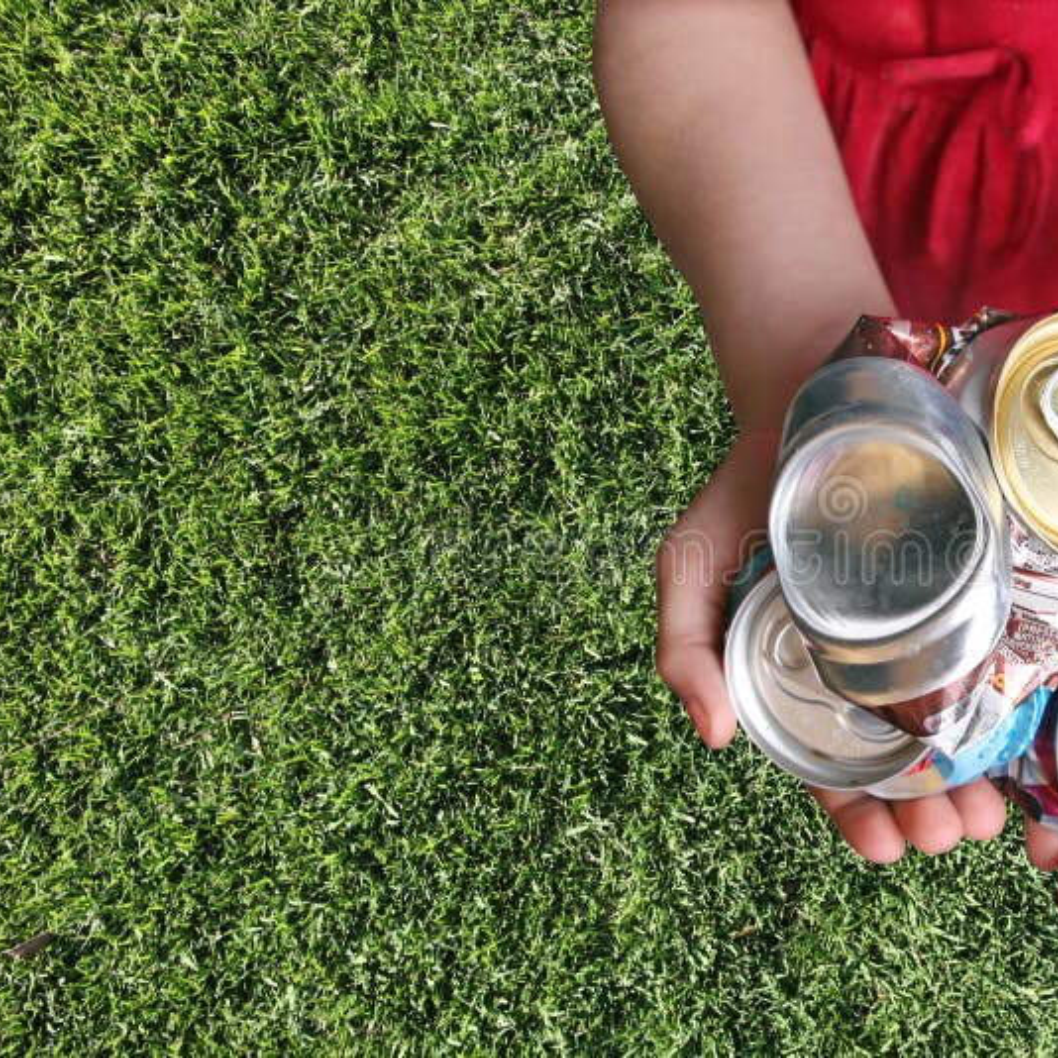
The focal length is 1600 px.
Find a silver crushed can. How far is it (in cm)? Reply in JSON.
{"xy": [892, 543], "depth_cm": 29.2}
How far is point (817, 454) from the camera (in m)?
0.288
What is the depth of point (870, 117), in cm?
38.9
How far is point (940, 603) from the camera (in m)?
0.282
